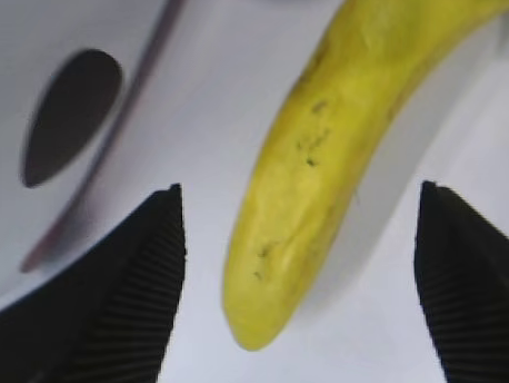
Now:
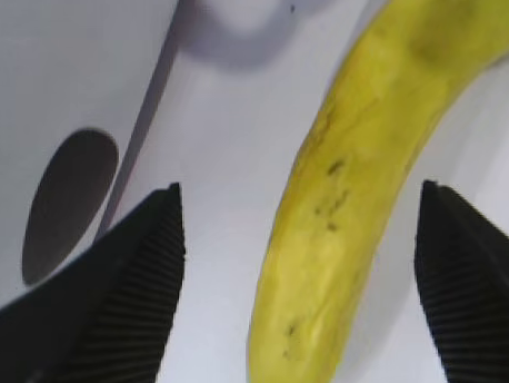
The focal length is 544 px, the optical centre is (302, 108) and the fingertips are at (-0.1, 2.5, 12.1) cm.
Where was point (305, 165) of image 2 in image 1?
[291, 101]
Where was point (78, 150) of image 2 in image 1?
[80, 69]
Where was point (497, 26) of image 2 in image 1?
out of view
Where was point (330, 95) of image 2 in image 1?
[323, 38]
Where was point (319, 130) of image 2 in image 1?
[308, 70]
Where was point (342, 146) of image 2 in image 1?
[328, 88]
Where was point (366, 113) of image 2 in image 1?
[354, 58]
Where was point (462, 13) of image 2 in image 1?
out of view
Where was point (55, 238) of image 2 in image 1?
[54, 148]
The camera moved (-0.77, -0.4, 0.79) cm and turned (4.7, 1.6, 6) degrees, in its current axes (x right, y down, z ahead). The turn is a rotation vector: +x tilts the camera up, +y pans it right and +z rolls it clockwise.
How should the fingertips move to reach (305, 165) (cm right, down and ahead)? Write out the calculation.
In image 1: (291, 101)
Lens distortion: small
Corrected for the turn = (291, 101) rotated by (-4.7, -1.6, -6) degrees = (277, 148)
Shift in x = 277 - 305 = -28 px
Pixels from centre = 277 - 302 = -25 px
Depth = (focal length * move right - pixels from centre * move ahead) / shift = (544 * (-0.77) - (-25) * 0.79) / (-28) = (-418.88 - (-19.75)) / (-28) = -399.13 / (-28) = 14.3 cm
Right of the camera = (x - centre x) * depth / focal length = (305 - 302) * 14.3 / 544 = 0.1 cm
Down from the camera = (y - centre y) * depth / focal length = (165 - 108) * 14.3 / 544 = 1.5 cm
From the fingertips = (right, down, depth) - fingertips = (0.1, 1.5, 14.3) - (-0.1, 2.5, 12.1) = (0.2, -1.0, 2.2) cm
Between the fingers? no
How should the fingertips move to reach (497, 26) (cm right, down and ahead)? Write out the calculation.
In image 1: out of view, so can't triangulate
Estimated depth ≈ 13.2 cm
Right of the camera = (x - centre x) * depth / focal length = (497 - 302) * 13.2 / 544 = 4.7 cm
Down from the camera = (y - centre y) * depth / focal length = (26 - 108) * 13.2 / 544 = -2.0 cm
From the fingertips = (right, down, depth) - fingertips = (4.7, -2.0, 13.2) - (-0.1, 2.5, 12.1) = (4.8, -4.5, 1.1) cm
Between the fingers? no
